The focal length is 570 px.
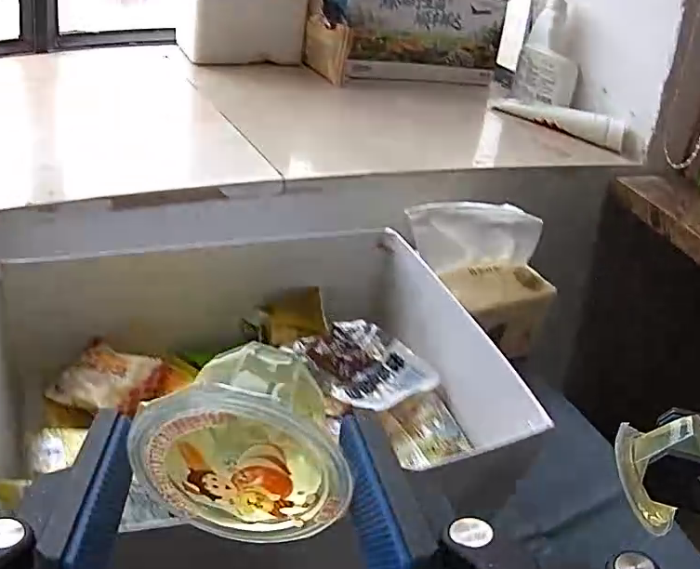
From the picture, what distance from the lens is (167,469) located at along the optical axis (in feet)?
0.381

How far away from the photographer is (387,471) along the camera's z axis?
3.94 inches

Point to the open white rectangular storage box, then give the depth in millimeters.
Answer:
[175, 283], 377 millimeters

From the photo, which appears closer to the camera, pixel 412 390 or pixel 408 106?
pixel 412 390

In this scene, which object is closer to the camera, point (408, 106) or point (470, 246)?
point (470, 246)

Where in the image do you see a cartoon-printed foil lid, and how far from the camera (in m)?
[242,464], 0.119 m

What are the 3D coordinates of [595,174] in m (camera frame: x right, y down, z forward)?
(0.317, -0.135, 0.672)

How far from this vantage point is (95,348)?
363 millimetres

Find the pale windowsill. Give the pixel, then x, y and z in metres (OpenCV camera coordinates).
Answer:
(25, 153), at (-0.279, -0.116, 0.431)

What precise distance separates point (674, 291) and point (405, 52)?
2.221ft

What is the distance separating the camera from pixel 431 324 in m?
0.394

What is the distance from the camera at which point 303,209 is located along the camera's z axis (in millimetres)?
484

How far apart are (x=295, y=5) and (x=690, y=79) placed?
0.572 m

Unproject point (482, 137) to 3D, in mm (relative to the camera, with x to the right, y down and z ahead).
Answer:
(164, -173, 659)

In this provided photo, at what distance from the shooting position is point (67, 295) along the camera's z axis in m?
0.346

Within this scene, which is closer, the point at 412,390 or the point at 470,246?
the point at 412,390

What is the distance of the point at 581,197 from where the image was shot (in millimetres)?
680

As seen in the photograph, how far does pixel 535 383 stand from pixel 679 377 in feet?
2.747

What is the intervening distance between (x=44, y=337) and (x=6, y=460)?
10.9cm

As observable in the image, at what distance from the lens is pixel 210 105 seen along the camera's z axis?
59.5cm
